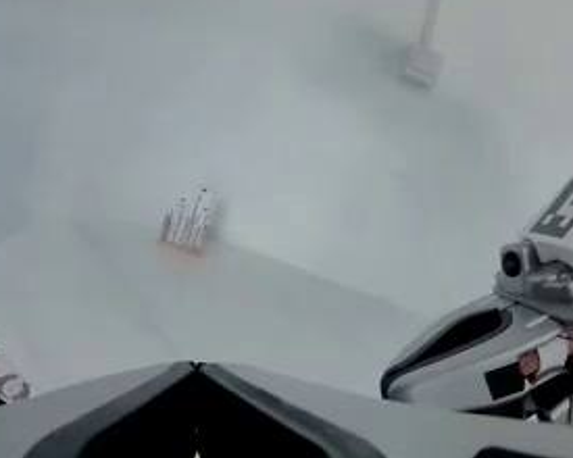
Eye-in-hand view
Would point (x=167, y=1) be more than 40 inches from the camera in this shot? no
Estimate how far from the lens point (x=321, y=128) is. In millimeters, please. 773 millimeters
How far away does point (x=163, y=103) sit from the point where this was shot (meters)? 0.748 meters
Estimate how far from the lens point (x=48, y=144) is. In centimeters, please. 75.8 centimeters
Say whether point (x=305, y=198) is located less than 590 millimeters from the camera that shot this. no
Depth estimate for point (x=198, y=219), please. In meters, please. 0.647 meters
